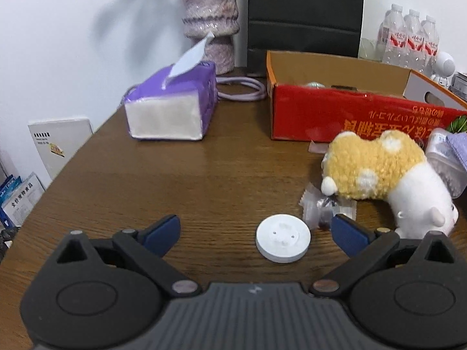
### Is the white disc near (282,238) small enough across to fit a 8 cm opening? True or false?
True

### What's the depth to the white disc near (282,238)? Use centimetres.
16.9 cm

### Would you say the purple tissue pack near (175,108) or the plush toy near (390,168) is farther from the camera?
The purple tissue pack

